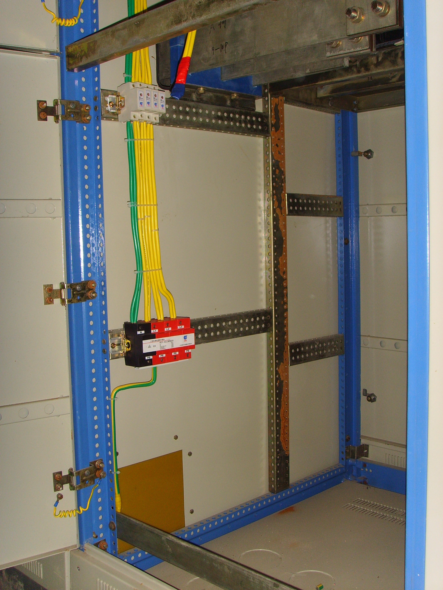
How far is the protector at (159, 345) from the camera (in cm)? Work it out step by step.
Endpoints: (125, 348), (195, 340)
True size ≈ 15.1 cm
Size in pixels = sqrt((195 - 125)^2 + (348 - 340)^2) = 70 px
Focal length ≈ 670 px
Depth = focal length * true size / size in pixels = 670 * 15.1 / 70 = 144.5 cm
